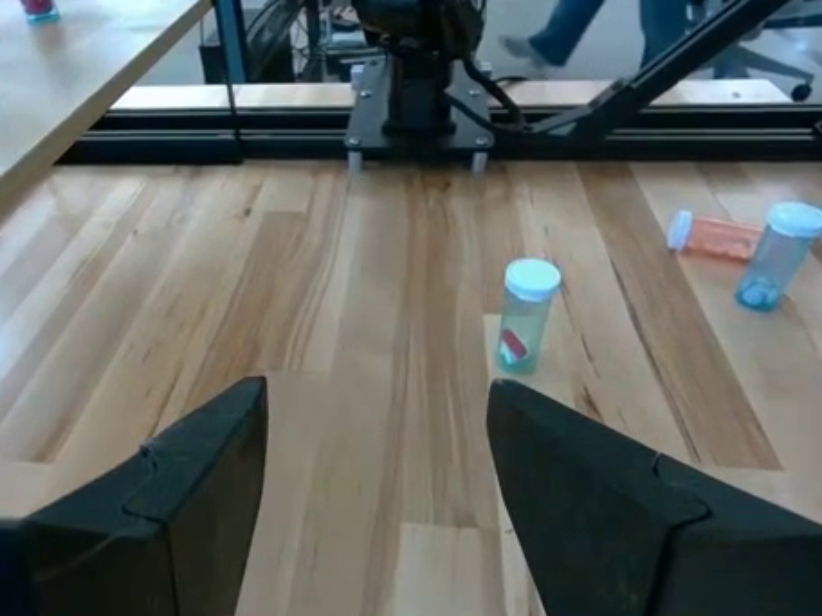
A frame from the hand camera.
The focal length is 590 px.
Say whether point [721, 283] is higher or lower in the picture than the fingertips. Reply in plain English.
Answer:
Point [721, 283] is higher in the picture.
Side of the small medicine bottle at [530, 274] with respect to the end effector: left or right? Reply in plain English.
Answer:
Compared with the jaws, the small medicine bottle at [530, 274] is off to the right.
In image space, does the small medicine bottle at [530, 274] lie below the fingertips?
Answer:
No.
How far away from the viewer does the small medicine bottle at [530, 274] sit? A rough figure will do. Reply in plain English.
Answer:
Looking through the camera, the small medicine bottle at [530, 274] is about 11 inches away.
